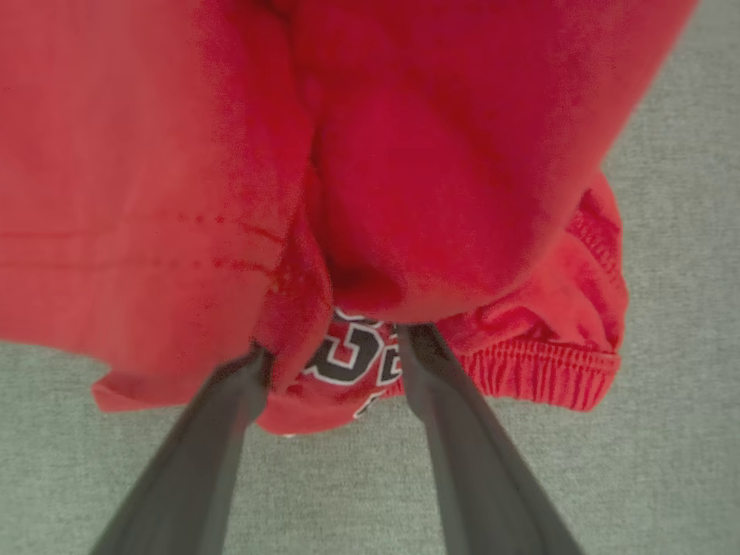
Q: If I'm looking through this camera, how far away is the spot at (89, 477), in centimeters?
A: 11.1 cm.
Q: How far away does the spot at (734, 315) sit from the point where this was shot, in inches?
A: 4.4 in.
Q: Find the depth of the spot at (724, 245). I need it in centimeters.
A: 11.1 cm.
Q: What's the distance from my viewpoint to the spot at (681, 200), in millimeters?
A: 110 mm.
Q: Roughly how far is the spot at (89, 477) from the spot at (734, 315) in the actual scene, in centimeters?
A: 19.8 cm.
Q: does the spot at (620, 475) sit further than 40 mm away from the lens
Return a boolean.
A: True
